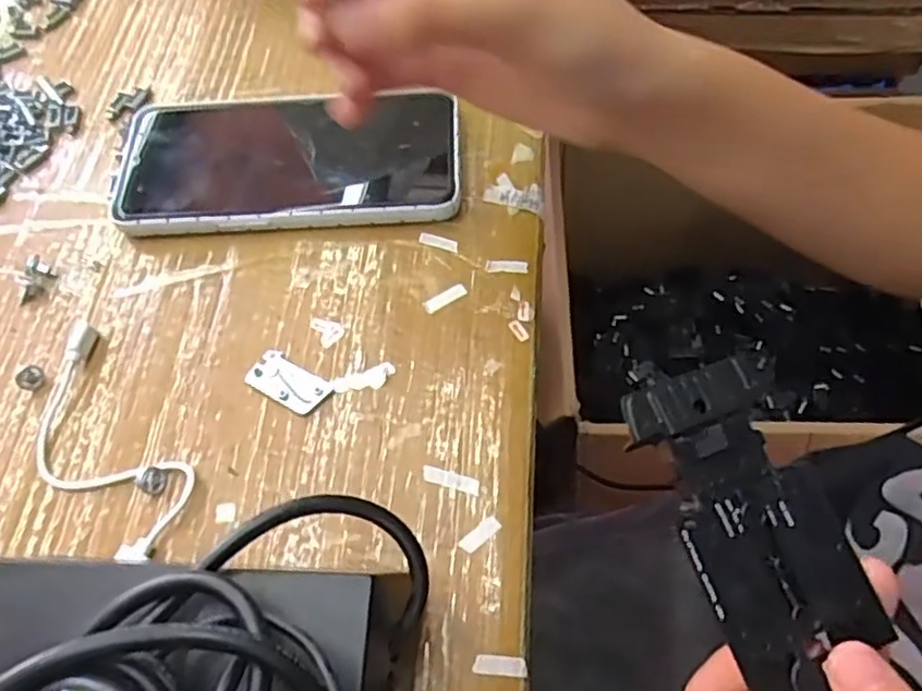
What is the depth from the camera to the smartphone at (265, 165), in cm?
34.9
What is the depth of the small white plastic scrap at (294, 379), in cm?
29.8
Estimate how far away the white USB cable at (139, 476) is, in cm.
28.9
